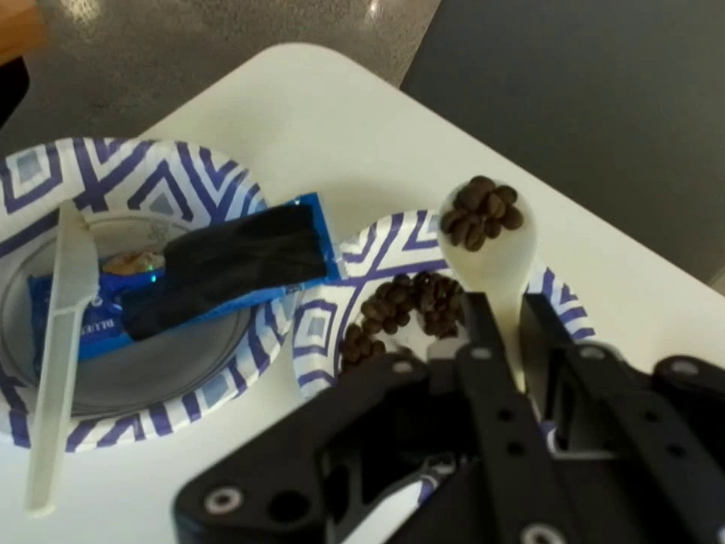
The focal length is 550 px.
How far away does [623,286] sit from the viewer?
13.10 inches

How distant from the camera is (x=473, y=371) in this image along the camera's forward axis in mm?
118

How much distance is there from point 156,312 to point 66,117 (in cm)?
119.2

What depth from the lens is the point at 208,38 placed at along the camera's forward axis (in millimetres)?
1444

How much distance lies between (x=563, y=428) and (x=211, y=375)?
0.515 feet

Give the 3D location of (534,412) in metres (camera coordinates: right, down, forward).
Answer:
(0.031, 0.025, 0.097)

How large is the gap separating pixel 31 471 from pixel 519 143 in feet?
1.756

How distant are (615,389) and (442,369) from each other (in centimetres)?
3.9

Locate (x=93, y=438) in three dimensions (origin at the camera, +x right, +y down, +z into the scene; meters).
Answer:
(-0.095, 0.059, 0.204)

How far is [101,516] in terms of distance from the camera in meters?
0.224

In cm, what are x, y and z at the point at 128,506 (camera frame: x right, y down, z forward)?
(-9.2, 9.3, 22.7)

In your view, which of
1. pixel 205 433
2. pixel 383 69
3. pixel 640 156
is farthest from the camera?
pixel 383 69

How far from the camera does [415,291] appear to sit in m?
0.296

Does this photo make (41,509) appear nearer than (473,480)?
No

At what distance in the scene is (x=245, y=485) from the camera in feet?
0.287

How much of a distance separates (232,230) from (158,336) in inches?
2.37

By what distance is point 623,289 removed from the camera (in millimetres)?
332

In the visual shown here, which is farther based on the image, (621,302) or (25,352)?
(621,302)

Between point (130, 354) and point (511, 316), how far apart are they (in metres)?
0.174

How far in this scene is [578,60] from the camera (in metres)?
0.525

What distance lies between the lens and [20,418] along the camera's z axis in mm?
202

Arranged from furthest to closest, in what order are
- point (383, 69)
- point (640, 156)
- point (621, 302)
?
point (383, 69) → point (640, 156) → point (621, 302)

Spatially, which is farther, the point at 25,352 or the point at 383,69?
the point at 383,69
